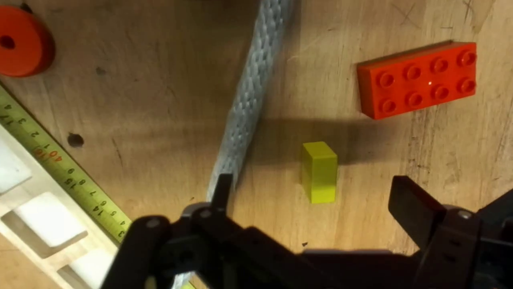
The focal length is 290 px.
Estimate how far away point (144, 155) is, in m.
0.196
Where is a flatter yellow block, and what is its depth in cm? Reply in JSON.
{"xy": [319, 165], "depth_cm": 17.8}
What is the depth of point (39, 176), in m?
0.182
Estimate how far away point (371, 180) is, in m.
0.218
